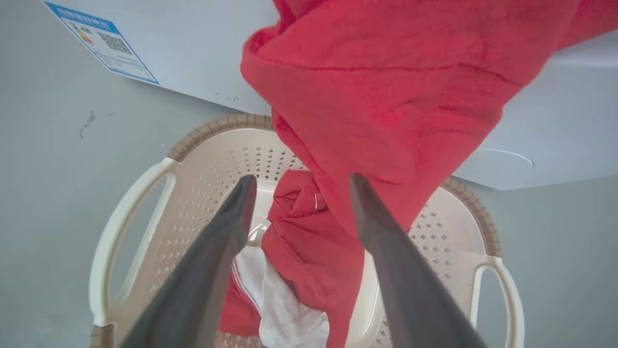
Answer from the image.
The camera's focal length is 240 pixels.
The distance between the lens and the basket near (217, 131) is 7.9 inches.
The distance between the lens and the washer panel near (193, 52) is 9.5 inches.
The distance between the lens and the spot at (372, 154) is 6.0 inches.
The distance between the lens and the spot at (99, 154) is 12.3 inches.
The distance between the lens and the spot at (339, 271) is 11.0 inches.
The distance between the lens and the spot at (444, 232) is 10.1 inches.
